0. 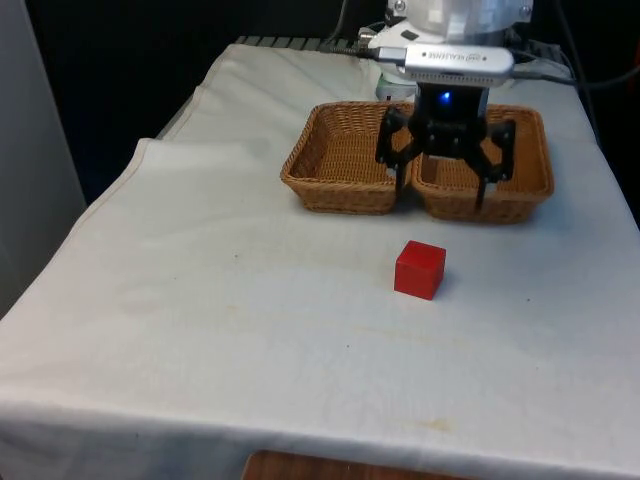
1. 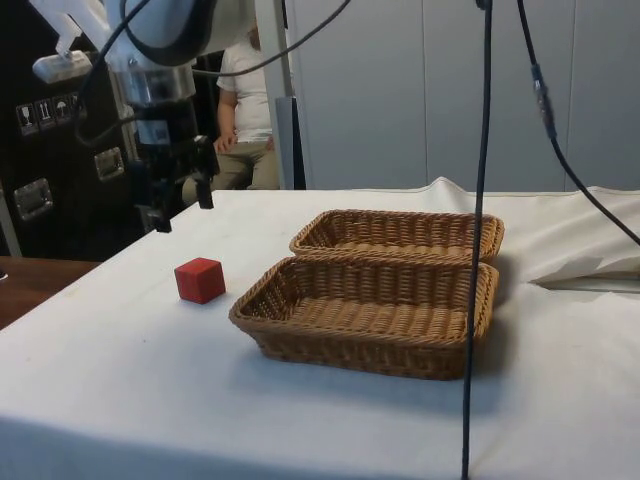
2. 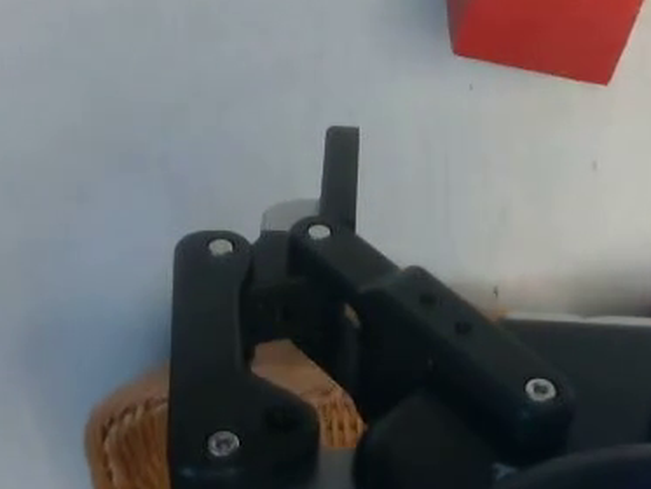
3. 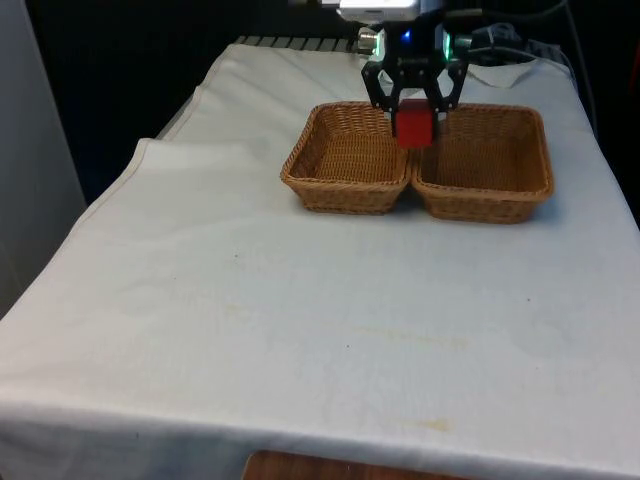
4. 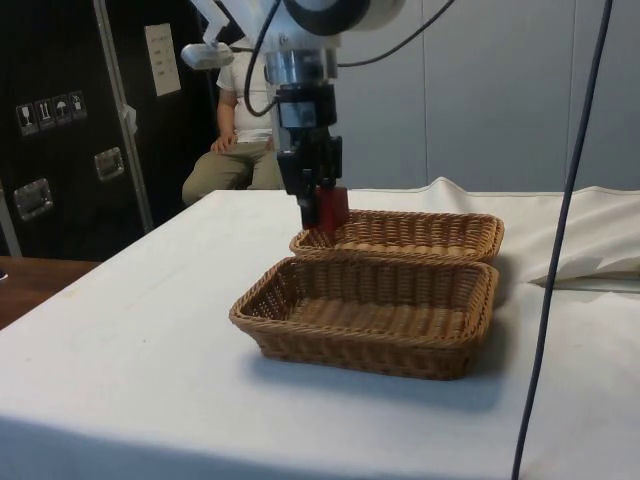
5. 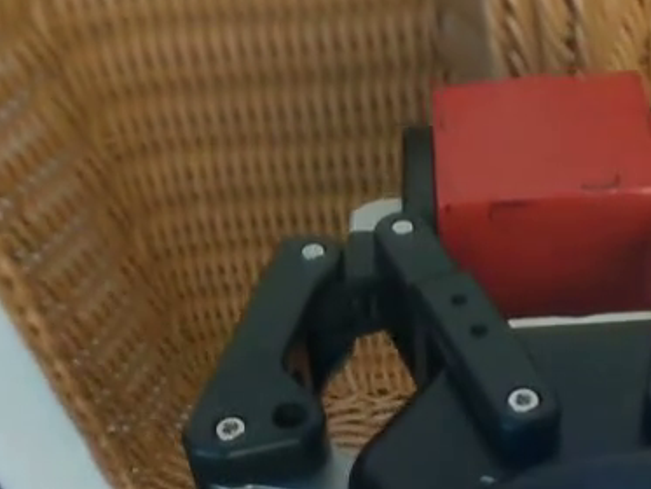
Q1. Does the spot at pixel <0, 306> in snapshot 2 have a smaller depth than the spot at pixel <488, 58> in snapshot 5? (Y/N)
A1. N

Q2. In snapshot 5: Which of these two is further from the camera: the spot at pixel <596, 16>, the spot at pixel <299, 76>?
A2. The spot at pixel <299, 76>

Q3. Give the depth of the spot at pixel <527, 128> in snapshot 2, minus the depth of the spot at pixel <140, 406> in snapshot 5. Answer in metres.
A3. -0.081 m

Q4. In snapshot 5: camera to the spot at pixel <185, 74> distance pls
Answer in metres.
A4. ~0.386 m

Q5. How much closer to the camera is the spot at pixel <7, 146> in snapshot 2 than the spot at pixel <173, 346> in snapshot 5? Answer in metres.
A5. 0.079 m

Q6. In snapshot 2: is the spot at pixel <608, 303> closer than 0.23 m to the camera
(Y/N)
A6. N

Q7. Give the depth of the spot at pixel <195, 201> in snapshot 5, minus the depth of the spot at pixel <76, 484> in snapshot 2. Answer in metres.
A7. -0.087 m

